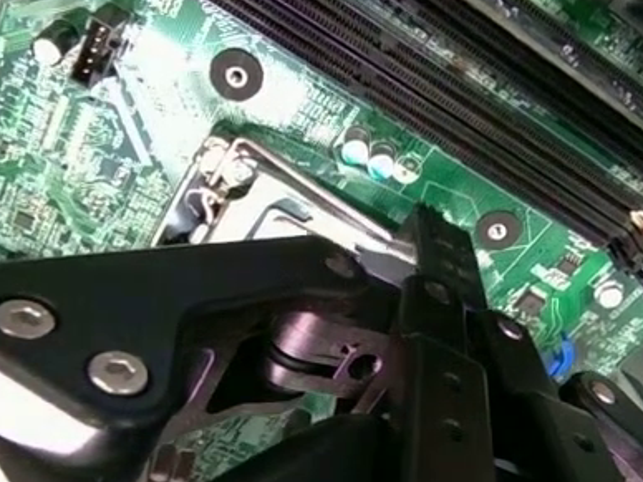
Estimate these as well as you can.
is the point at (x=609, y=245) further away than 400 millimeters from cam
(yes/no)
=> No
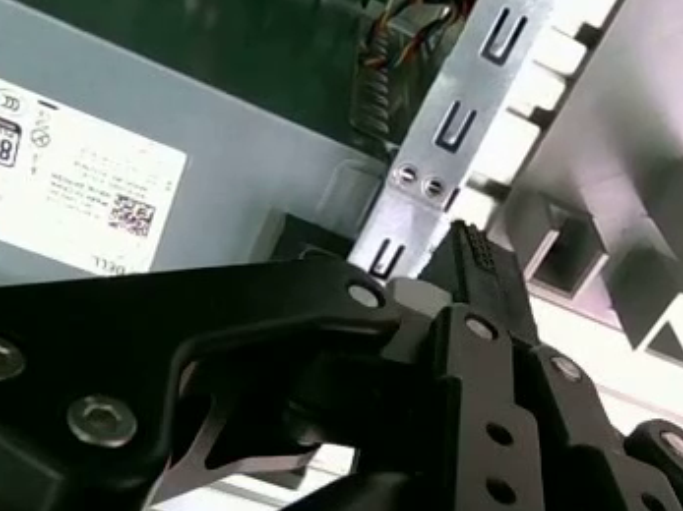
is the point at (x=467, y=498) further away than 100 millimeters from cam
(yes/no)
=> No
